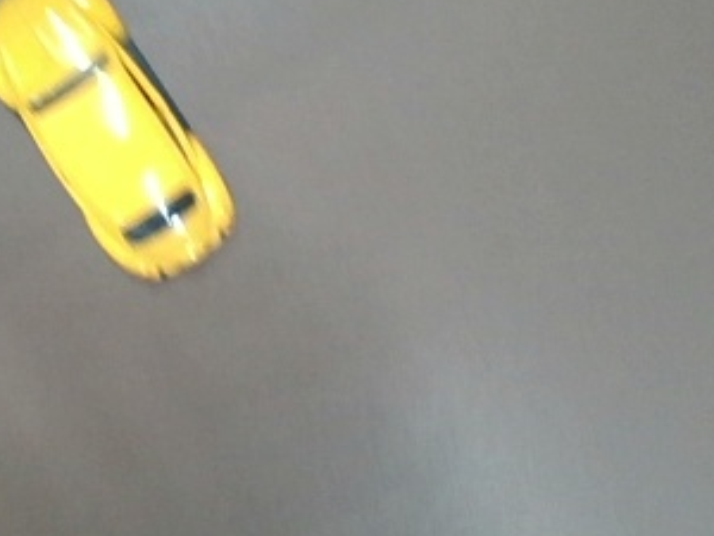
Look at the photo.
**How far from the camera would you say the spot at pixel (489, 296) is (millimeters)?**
345 millimeters

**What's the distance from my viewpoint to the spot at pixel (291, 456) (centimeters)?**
34.2 centimeters

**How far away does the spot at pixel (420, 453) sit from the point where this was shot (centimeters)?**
35.1 centimeters

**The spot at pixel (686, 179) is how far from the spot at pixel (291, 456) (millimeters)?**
173 millimeters

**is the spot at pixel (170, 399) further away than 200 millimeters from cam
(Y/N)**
Y

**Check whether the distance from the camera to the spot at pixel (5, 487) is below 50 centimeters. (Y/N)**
Y

